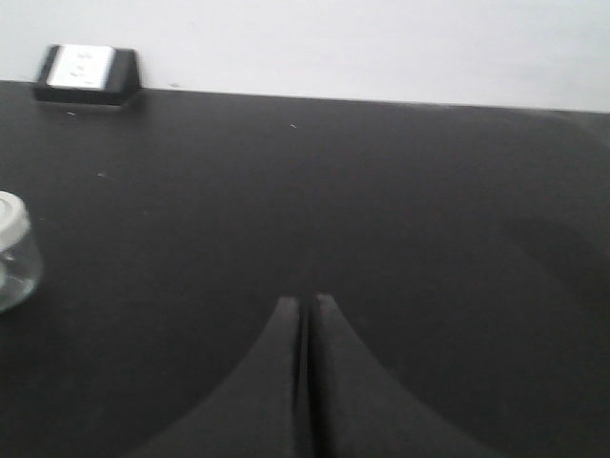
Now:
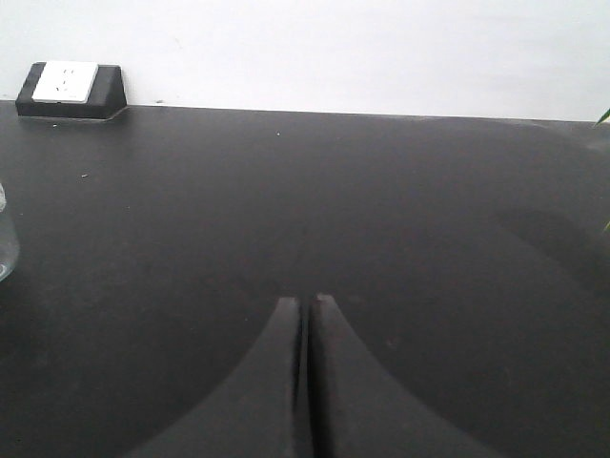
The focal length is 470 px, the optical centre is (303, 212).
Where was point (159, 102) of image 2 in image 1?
[174, 86]
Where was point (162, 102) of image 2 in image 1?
[177, 86]
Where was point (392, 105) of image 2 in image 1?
[408, 92]
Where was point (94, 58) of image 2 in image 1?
[108, 41]
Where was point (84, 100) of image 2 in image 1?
[101, 87]
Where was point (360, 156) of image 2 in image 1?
[374, 154]
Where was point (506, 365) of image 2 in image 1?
[503, 400]
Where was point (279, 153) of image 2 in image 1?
[293, 148]
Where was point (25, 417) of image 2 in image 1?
[55, 443]
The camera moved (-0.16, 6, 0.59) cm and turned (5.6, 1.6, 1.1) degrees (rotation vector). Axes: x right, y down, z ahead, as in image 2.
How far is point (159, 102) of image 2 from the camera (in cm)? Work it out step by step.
Match in image 1: (174, 86)
Lens distortion: small
With the camera's turn undone = (174, 86) rotated by (-5.6, -1.6, -1.1) degrees = (161, 136)
Disparity in y = 136 - 102 = 34 px
Pixels from centre = 136 - 212 = -76 px
Depth = (focal length * move down - pixels from centre * move ahead) / disparity = (470 * 6 - (-76) * 0.59) / 34 = (2820 - (-44.84)) / 34 = 2864.84 / 34 = 84.3 cm
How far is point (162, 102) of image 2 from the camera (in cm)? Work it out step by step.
Match in image 1: (177, 86)
Lens distortion: small
With the camera's turn undone = (177, 86) rotated by (-5.6, -1.6, -1.1) degrees = (164, 136)
Disparity in y = 136 - 102 = 34 px
Pixels from centre = 136 - 212 = -76 px
Depth = (focal length * move down - pixels from centre * move ahead) / disparity = (470 * 6 - (-76) * 0.59) / 34 = (2820 - (-44.84)) / 34 = 2864.84 / 34 = 84.3 cm
